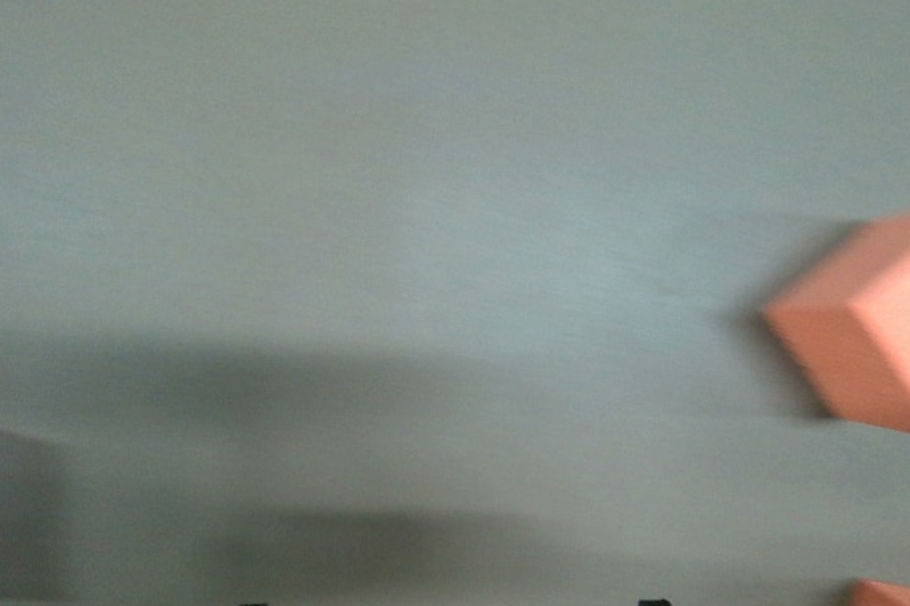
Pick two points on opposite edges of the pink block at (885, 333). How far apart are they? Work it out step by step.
Real size ≈ 8.5 cm
Opposite edges: (885, 219), (885, 426)
Size in pixels = 426 − 219 = 207 px
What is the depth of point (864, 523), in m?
0.273
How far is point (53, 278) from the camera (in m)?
0.237
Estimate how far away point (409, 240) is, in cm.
24.6
